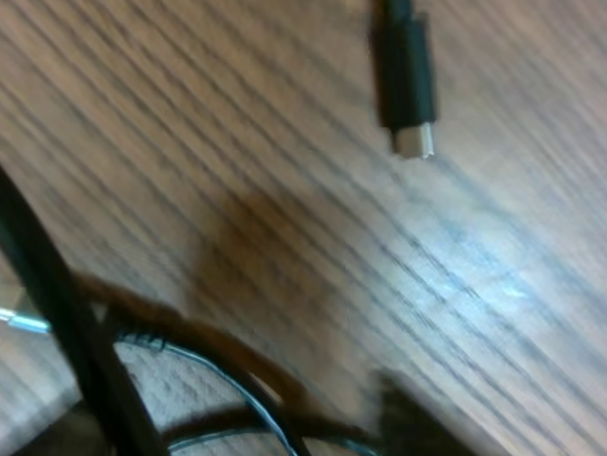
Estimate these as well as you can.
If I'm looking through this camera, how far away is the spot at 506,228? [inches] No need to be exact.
Roughly 5 inches
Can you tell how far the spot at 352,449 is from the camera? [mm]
Roughly 124 millimetres
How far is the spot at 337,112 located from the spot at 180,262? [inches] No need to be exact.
Roughly 2 inches
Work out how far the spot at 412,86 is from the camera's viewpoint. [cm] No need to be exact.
Roughly 11 centimetres
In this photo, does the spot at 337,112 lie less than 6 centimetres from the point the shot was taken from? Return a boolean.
False
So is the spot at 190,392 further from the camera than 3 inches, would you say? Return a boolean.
True
